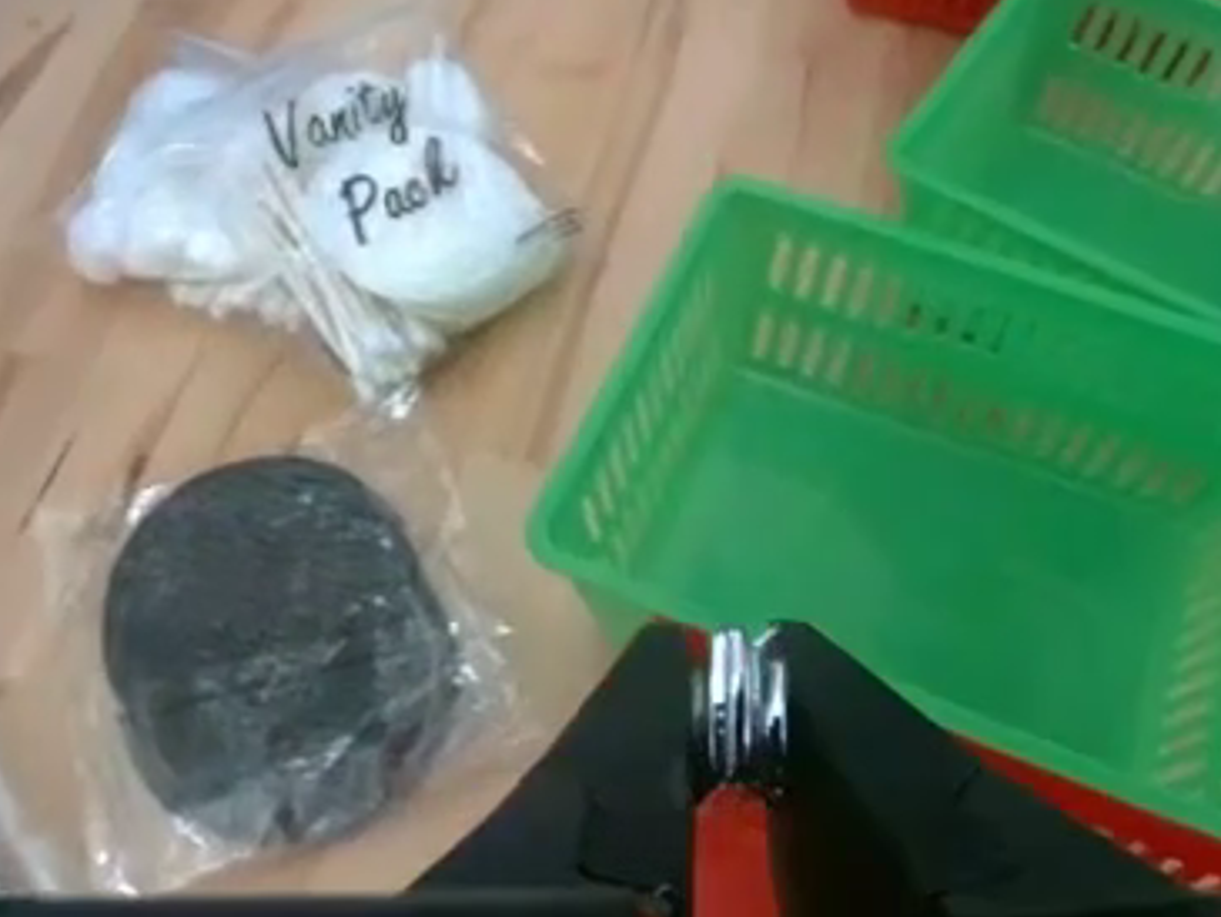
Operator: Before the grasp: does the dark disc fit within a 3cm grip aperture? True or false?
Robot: false
